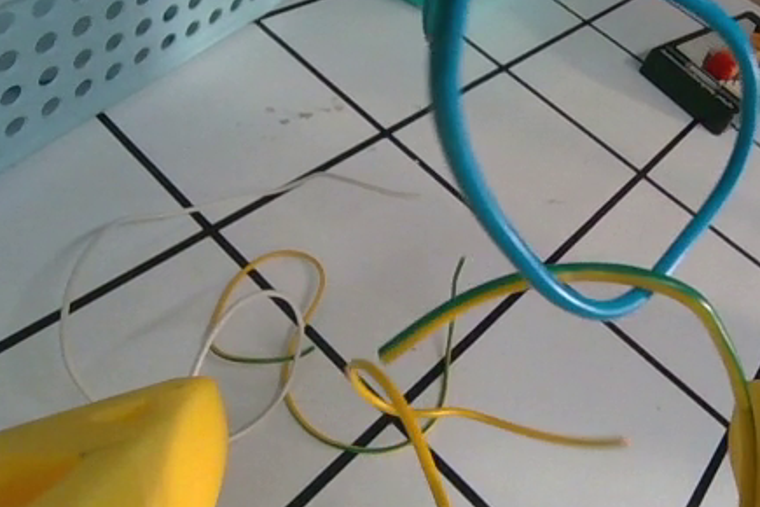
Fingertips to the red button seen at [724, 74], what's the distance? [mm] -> 392 mm
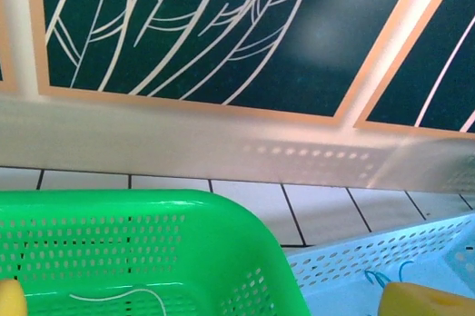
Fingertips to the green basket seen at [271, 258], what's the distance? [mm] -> 193 mm
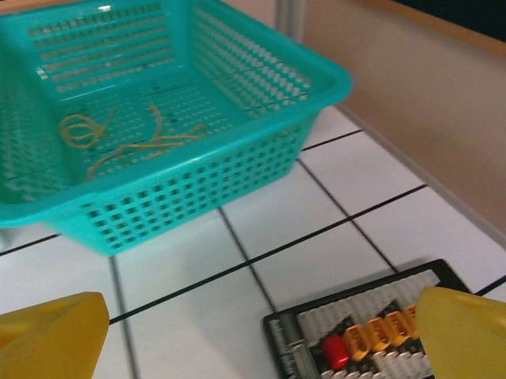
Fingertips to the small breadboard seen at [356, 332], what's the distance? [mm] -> 124 mm
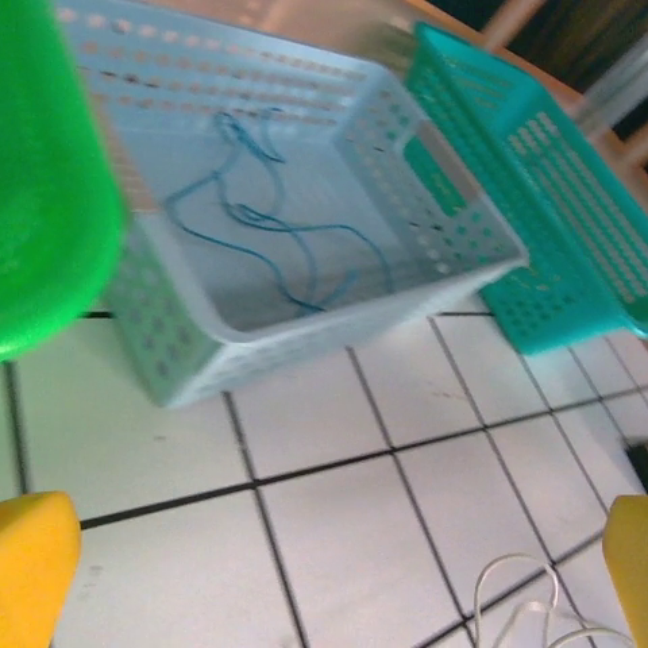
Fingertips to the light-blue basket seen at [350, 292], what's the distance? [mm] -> 298 mm
